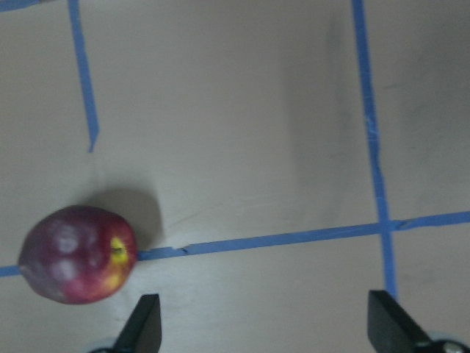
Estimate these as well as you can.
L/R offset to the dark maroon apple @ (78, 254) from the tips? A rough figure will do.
0.13 meters to the left
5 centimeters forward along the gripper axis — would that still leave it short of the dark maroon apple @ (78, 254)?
yes
